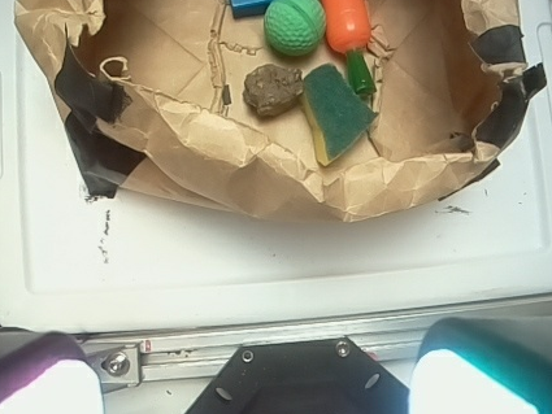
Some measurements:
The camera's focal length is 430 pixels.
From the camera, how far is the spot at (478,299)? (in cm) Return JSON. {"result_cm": 28.0}
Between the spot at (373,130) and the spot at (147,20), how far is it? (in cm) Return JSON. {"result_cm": 17.6}
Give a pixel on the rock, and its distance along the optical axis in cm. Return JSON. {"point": [272, 90], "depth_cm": 27.3}
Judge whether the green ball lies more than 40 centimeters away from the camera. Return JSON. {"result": false}
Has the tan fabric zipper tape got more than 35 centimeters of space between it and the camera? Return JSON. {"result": null}
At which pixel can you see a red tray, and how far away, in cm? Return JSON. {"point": null, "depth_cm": null}
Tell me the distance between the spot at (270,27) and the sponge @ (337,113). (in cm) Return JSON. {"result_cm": 7.1}
